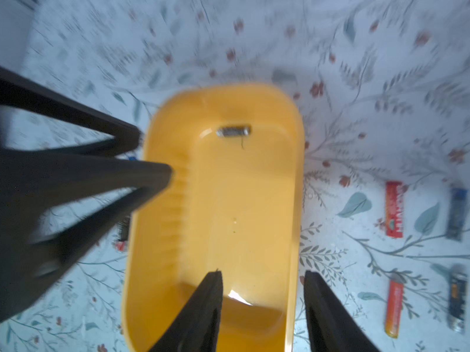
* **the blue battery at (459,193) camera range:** 17 centimeters
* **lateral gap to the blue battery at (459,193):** right: 17 centimeters
